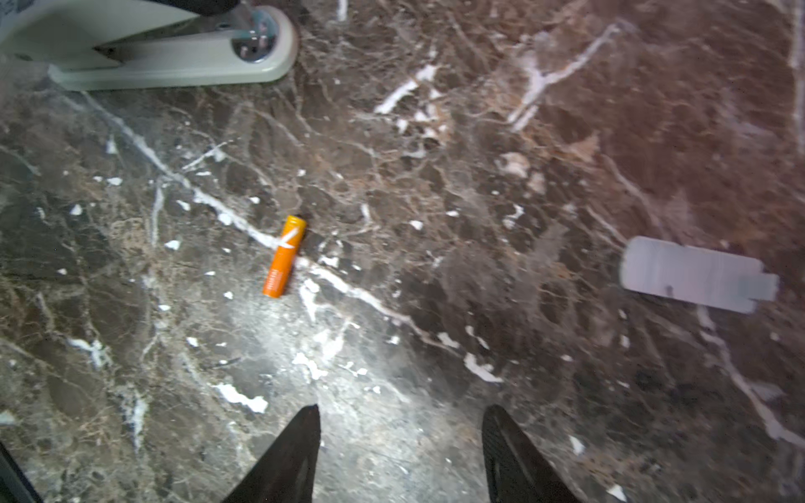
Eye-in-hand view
To separate the stapler at pixel (174, 57) from the gripper, is it good advice to move the stapler at pixel (174, 57) toward the camera image's right?
Answer: No
If a horizontal line sweeps down the photo from its top edge, which would it touch first, the stapler at pixel (174, 57) or the orange battery at pixel (284, 257)?
Answer: The stapler
With the camera held level facing north, which way from centre lies the flat cover at pixel (692, 275), west or east?
Answer: East
If this photo were placed immediately to the right of another photo, would the flat cover at pixel (692, 275) be closer to the join than to this photo's outer edge?
Answer: No
